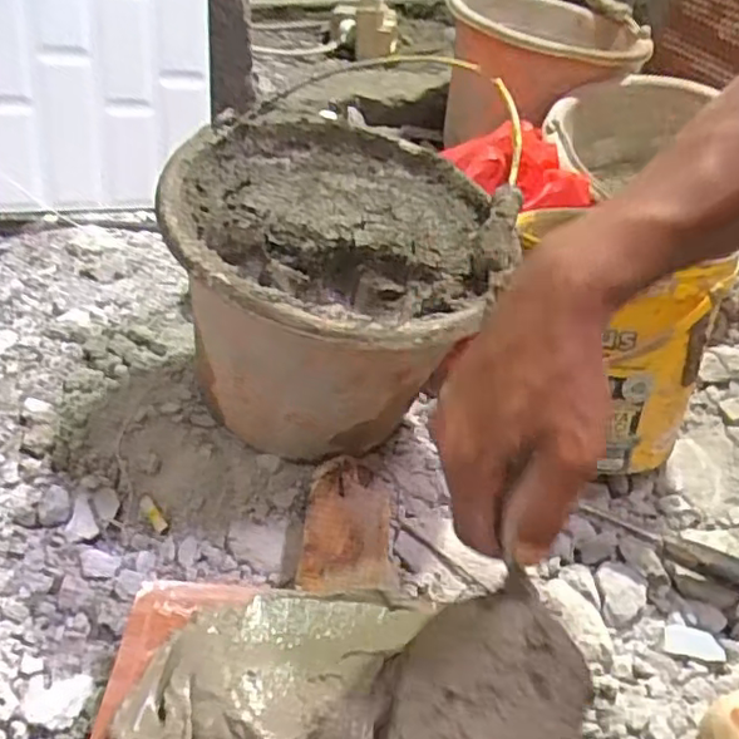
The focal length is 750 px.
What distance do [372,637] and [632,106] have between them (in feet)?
2.425

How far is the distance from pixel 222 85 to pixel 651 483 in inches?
31.16

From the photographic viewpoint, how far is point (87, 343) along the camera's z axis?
0.702m

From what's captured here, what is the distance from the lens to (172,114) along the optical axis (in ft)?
2.914

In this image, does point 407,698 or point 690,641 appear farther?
point 690,641

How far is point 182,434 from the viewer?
2.081 ft

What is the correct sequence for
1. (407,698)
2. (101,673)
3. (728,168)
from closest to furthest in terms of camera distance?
(728,168)
(407,698)
(101,673)

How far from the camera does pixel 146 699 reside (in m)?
0.401

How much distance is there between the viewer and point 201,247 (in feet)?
1.578

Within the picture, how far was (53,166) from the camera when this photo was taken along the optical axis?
851mm

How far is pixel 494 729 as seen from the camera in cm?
35.6

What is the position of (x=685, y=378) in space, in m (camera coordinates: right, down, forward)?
(0.257, 0.007, 0.607)

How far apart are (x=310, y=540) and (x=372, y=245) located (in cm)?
23.5

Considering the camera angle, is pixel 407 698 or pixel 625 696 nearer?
pixel 407 698

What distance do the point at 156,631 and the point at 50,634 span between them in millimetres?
121

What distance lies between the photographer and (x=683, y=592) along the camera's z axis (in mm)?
597

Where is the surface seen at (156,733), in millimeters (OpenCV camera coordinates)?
(-110, 187, 384)

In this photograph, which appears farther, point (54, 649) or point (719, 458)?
point (719, 458)

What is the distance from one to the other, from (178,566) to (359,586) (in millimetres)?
152

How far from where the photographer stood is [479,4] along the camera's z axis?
1.136 m

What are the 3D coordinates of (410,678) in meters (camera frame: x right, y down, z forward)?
(0.021, 0.160, 0.387)

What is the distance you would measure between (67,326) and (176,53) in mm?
400

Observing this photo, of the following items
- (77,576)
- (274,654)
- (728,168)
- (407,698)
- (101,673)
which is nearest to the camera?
(728,168)
